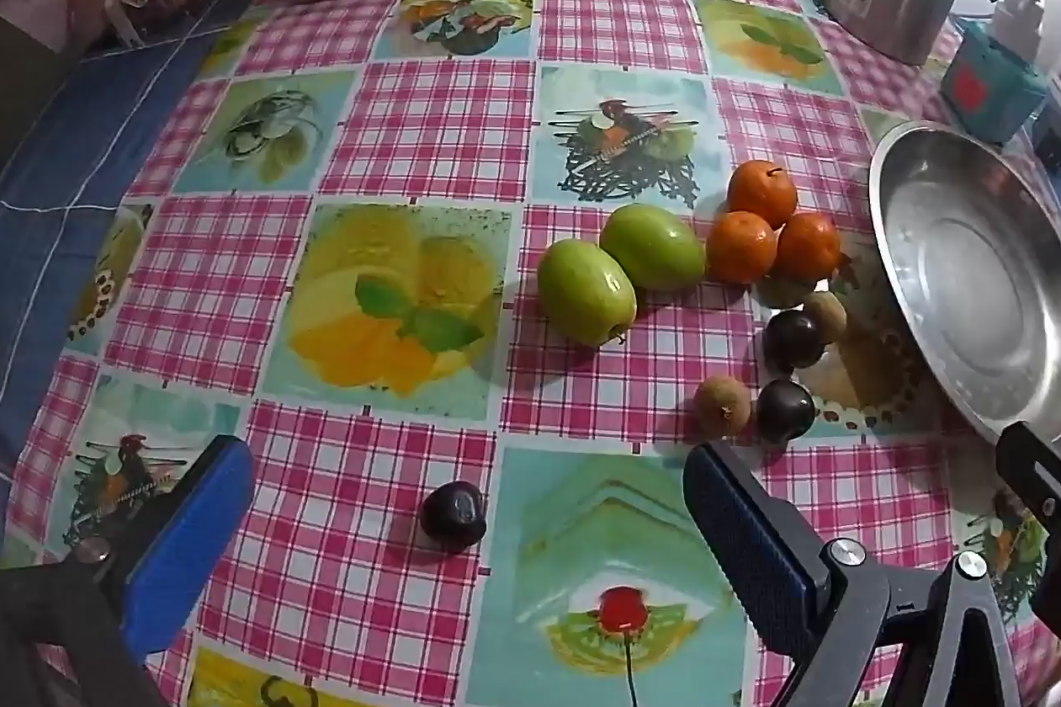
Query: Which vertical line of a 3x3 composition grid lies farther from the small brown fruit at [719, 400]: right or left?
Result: Left.
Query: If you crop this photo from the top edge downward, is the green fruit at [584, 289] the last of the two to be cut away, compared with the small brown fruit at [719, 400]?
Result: No.
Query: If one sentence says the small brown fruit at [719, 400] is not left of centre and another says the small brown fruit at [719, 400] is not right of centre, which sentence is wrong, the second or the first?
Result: The second.
